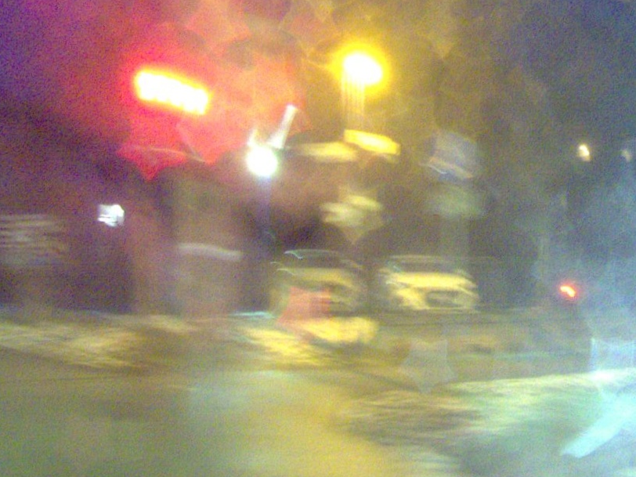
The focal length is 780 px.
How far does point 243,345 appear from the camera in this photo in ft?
45.5

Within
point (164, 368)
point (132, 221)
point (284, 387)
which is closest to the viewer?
point (284, 387)

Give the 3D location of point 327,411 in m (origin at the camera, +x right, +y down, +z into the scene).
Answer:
(0.11, 1.84, 8.48)

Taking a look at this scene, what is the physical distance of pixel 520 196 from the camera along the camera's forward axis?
1703 inches

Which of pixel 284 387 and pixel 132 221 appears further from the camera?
pixel 132 221

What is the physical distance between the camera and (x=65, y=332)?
13672 millimetres

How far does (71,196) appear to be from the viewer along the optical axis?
49.0 ft

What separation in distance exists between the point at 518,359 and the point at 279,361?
4.79 meters

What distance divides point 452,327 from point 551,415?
22.6ft

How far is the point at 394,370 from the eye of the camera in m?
11.8

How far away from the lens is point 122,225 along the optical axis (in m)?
55.4

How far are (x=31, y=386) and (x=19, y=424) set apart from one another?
1962 mm

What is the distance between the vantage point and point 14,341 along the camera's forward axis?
12.8m

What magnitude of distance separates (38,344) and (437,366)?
20.8 ft

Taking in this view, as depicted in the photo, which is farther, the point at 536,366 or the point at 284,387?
the point at 536,366

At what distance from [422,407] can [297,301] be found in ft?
26.3

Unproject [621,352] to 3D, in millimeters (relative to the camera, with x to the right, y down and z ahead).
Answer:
(6266, 2260, 15745)

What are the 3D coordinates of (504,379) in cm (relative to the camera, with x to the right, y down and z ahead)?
(258, 187, 1057)

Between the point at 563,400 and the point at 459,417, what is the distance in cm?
151

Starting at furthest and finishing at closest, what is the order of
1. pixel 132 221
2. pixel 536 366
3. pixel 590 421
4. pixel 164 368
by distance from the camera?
1. pixel 132 221
2. pixel 536 366
3. pixel 164 368
4. pixel 590 421

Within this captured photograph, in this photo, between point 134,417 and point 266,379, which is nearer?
point 134,417

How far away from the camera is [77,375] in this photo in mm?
10105

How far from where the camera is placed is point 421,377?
10.8 meters
